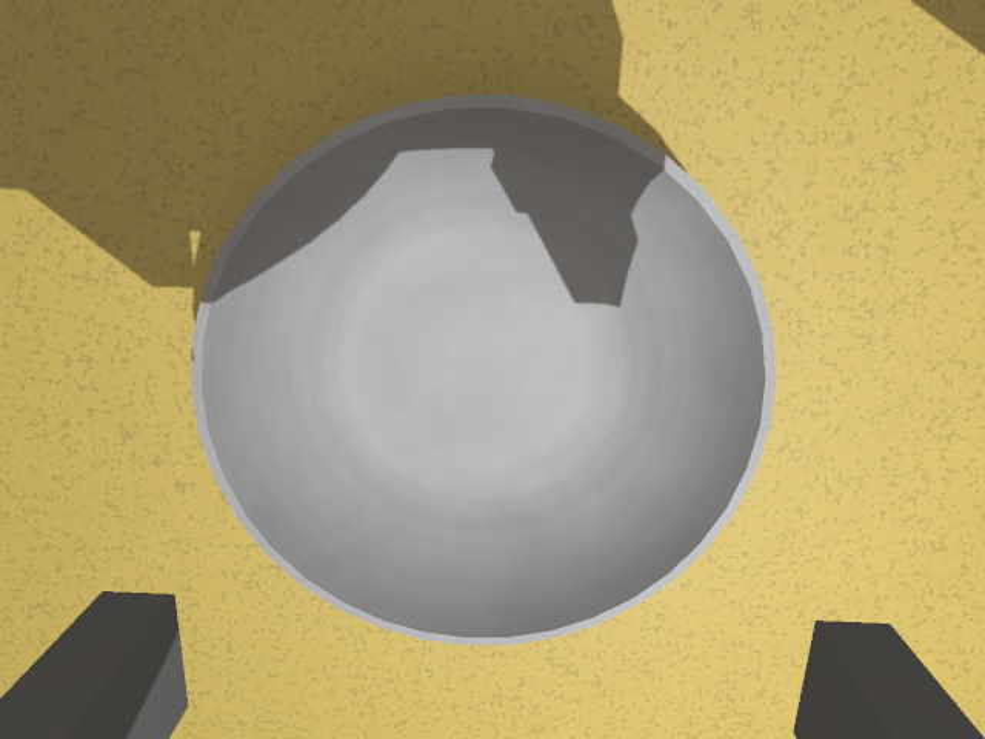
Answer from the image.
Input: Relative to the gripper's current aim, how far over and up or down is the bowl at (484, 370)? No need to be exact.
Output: Left 6 mm; up 10 mm.
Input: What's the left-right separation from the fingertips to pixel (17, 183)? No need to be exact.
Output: Left 151 mm.
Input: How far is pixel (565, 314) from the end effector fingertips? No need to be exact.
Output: 133 mm.
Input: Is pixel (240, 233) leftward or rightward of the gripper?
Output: Left.
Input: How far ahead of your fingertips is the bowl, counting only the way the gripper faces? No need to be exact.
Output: 127 mm.
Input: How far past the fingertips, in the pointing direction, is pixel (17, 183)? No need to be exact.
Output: 127 mm.
